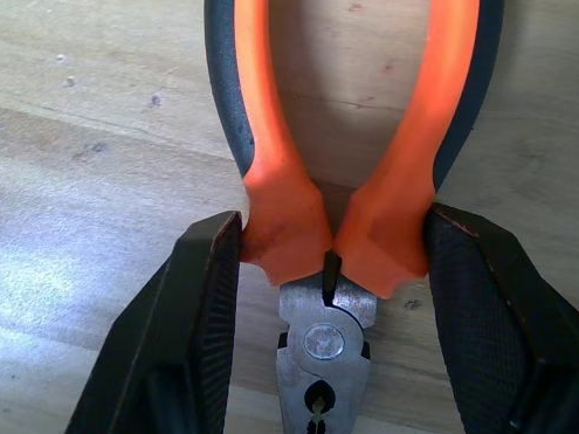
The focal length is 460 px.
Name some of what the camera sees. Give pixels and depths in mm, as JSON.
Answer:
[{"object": "pliers", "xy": [390, 215], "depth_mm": 92}]

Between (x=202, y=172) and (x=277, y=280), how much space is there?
1.25 inches

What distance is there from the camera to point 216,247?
0.077 meters

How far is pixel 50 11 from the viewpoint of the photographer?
104 millimetres

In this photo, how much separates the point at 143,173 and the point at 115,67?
0.026m

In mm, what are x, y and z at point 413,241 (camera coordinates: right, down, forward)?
(26, 5, 97)

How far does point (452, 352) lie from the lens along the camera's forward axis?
0.088 m

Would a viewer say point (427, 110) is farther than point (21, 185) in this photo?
No

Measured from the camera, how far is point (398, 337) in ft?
0.371

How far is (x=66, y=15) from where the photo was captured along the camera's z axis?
10.4 centimetres

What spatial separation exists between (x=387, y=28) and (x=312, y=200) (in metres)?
0.043

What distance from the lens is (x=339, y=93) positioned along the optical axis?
4.03 inches

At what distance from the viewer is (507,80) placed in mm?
101

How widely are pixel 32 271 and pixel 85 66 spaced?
5.5 centimetres

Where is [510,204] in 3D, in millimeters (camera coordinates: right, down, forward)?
(51, -3, 107)

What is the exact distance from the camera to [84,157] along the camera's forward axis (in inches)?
4.39

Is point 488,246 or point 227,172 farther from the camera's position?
point 227,172
